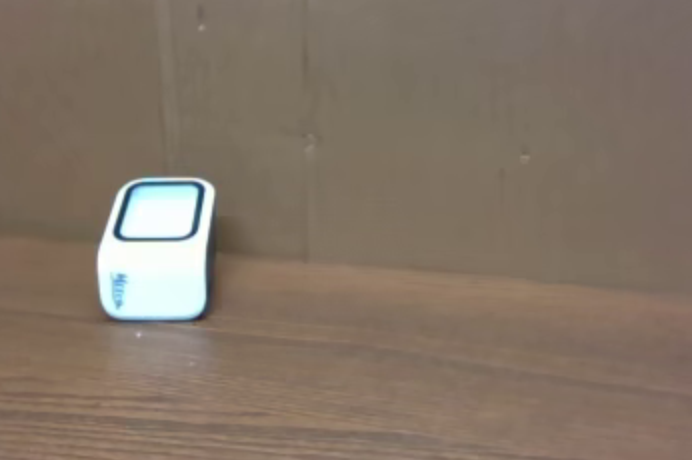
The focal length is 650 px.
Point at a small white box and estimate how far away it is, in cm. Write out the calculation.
Position in the image: (159, 231)
Endpoints: (101, 249), (213, 249)
Size in the image = 213 - 101 = 112 px
Real size ≈ 9.2 cm
Distance = focal length · real size / size in the image = 650 · 9.2 / 112 = 53.4 cm
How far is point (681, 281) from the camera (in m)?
0.570
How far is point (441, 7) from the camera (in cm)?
53.6
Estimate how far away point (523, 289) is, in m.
0.589
